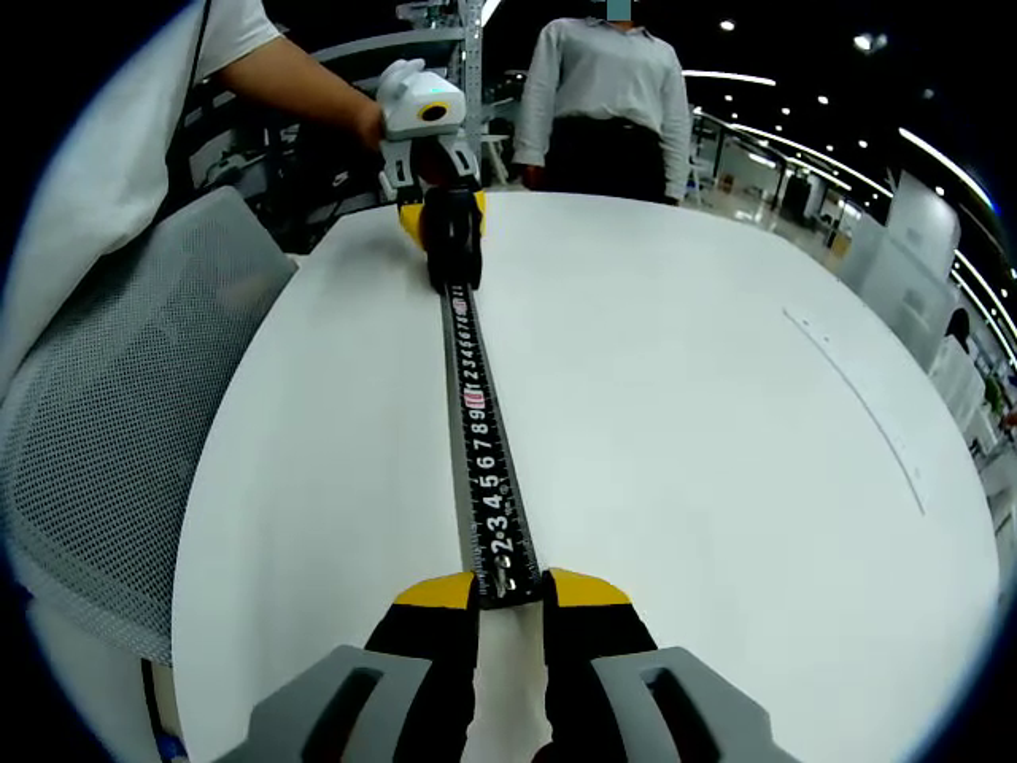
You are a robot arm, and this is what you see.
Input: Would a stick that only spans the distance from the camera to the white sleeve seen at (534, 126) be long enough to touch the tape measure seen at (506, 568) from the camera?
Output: yes
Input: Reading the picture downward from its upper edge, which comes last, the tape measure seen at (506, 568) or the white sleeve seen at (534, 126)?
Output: the tape measure
